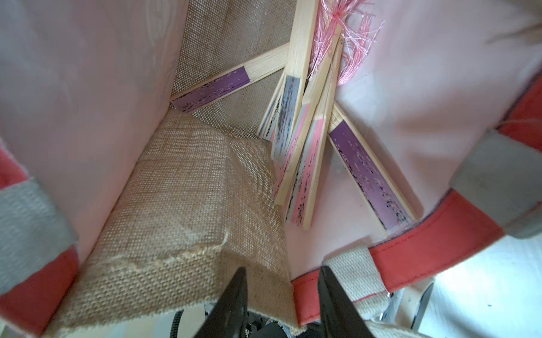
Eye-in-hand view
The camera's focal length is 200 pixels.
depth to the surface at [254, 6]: 203 millimeters
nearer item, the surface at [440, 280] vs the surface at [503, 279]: the surface at [503, 279]
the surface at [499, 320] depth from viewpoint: 142 millimeters
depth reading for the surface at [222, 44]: 216 millimeters
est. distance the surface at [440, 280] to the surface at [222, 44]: 295 millimeters
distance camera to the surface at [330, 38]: 168 millimeters
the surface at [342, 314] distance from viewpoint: 67 millimeters
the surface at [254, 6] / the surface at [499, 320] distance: 326 millimeters
